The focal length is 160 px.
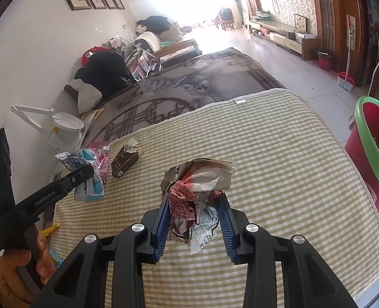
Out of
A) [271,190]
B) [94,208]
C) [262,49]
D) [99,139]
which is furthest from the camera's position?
[262,49]

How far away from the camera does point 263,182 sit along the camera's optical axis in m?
0.222

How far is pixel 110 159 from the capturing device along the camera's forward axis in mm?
387

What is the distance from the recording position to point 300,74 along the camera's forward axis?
144.9 centimetres

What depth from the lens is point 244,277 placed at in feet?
0.499

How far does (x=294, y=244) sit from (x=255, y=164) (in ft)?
0.656

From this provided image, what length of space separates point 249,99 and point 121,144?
0.345 m

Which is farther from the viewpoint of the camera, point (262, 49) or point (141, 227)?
point (262, 49)

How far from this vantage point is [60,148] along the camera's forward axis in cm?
50.1

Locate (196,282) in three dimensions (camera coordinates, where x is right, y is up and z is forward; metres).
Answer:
(0.008, -0.175, 0.168)

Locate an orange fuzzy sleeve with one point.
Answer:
(4, 291)

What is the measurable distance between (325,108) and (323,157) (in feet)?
4.708

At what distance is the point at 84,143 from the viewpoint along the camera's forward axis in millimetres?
517

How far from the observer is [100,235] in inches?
10.32

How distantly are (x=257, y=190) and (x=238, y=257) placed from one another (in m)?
0.178

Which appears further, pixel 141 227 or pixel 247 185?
pixel 247 185

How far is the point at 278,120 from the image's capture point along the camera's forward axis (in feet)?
0.902

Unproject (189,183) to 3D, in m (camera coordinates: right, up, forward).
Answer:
(0.000, -0.020, 0.104)
